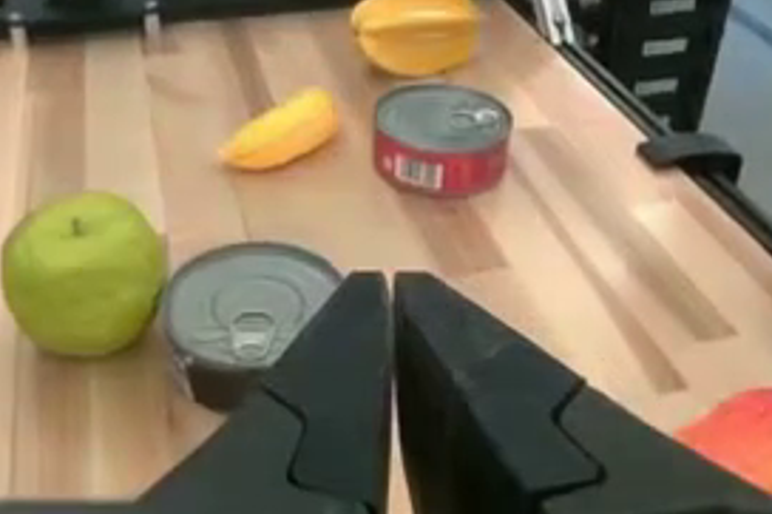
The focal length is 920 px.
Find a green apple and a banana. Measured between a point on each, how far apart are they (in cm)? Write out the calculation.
Green apple: pixel (86, 245), depth ≈ 40.7 cm
Banana: pixel (288, 132), depth ≈ 56.8 cm
Offset in the image plane ≈ 10.0 cm
Depth offset = 56.8 - 40.7 = 16.1 cm
Distance = √(offset in the image plane² + depth offset²) = √(10.0² + 16.1²) = 19.0 cm
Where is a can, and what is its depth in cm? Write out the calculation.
Pixel: (438, 123)
Edges: (375, 129), (506, 151)
Size in the image = √((506 - 375)² + (151 - 129)²) = 133 px
Real size ≈ 7.8 cm
Depth = focal length × real size / size in the image = 920 × 7.8 / 133 = 54.0 cm
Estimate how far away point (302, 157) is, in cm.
58.5
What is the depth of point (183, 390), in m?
0.416
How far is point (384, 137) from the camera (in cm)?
55.3
